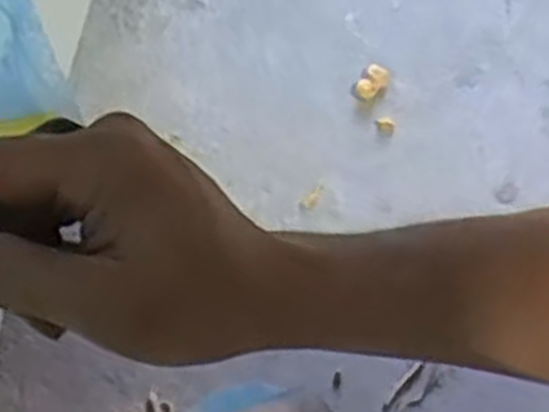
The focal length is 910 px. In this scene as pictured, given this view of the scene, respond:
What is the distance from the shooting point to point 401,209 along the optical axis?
75.1 cm

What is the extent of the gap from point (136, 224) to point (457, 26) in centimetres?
59.5

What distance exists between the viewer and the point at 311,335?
0.337 metres

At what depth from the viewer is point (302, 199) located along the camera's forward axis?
757 millimetres

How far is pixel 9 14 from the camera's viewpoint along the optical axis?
0.474m

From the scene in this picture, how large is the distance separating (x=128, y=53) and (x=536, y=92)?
14.57 inches

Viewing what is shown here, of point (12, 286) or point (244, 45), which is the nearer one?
point (12, 286)

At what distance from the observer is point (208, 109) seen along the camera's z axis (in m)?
0.800

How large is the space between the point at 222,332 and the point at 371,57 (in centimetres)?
54.8

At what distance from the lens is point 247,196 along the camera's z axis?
0.767 metres

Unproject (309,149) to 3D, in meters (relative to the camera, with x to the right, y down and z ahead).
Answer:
(0.030, -0.049, 0.780)

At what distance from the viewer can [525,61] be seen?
0.810 m

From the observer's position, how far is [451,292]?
0.352 metres

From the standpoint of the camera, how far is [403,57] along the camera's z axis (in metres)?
0.817

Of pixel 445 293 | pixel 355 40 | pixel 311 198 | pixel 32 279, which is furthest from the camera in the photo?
pixel 355 40

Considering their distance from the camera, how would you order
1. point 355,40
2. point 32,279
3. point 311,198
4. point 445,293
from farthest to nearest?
point 355,40
point 311,198
point 445,293
point 32,279

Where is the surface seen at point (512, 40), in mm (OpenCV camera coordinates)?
(219, -152, 817)

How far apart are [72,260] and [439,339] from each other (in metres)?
0.152

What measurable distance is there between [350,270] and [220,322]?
55mm

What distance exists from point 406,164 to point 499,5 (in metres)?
0.195

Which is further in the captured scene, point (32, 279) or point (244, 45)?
point (244, 45)

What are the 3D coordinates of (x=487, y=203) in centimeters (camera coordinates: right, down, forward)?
(18.1, -0.2, 75.8)

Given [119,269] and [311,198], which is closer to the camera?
[119,269]
